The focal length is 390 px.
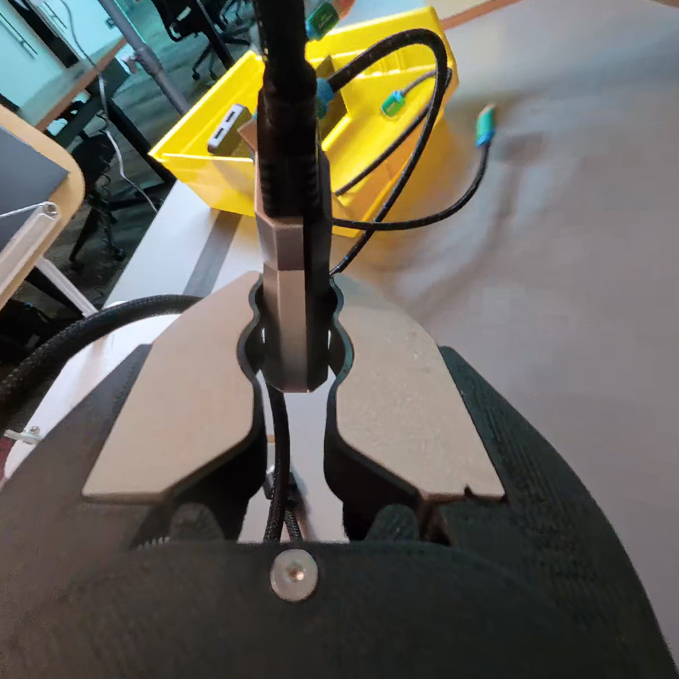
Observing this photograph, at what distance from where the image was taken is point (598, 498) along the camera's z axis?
21.9 centimetres

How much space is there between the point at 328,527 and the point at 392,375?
20.2cm

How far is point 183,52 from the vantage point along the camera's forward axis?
396.0 centimetres

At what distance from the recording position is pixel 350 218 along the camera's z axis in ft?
1.107

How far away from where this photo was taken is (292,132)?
75 mm

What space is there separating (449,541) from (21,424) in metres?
1.997

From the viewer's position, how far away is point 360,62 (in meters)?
0.165

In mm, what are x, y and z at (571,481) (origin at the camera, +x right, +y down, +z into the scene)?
(38, 23, 72)

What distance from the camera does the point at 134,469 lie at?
0.213ft

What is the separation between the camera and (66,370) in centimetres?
44.8

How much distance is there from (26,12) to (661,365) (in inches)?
239.37

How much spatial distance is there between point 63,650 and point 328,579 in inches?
1.20

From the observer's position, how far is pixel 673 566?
7.82 inches

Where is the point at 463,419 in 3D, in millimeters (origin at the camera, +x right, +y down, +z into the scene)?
(23, 15, 81)

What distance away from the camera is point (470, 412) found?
0.271 feet

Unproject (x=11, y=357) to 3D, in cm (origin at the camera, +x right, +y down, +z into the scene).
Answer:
(-157.0, 8.4, 173.0)

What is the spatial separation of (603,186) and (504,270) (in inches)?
3.86
